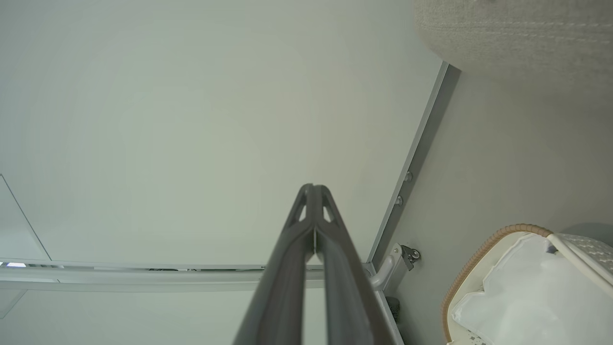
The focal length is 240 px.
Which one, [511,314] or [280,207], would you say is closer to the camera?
[511,314]

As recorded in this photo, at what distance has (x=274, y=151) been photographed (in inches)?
26.35

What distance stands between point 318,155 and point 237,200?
290 mm

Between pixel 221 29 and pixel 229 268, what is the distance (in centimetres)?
77.6

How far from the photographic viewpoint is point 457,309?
0.430 meters

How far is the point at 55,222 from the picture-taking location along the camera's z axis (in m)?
0.675

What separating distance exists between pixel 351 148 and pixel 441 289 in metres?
0.475

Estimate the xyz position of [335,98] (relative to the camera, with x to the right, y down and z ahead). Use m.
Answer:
(0.077, -0.192, 0.614)

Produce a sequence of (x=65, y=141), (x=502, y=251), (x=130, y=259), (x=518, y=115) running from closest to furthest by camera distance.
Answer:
(x=502, y=251) → (x=518, y=115) → (x=65, y=141) → (x=130, y=259)

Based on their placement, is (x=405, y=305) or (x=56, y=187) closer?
(x=56, y=187)

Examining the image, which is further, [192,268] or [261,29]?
[192,268]

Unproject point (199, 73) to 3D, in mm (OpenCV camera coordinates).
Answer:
(-252, -232, 547)

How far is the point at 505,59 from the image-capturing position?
19.6 cm

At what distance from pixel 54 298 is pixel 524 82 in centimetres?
112.3

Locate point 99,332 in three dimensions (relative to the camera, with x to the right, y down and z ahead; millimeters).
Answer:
(-553, 430, 590)

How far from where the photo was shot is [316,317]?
71.7 cm

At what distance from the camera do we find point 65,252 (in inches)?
29.11

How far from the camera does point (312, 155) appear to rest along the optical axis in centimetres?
69.1

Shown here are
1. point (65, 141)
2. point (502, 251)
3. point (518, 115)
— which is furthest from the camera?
point (65, 141)

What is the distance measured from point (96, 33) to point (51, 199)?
500 millimetres

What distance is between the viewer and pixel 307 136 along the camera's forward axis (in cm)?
66.0

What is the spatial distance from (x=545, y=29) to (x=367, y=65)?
1.531 ft

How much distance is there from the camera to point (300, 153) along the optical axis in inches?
26.85
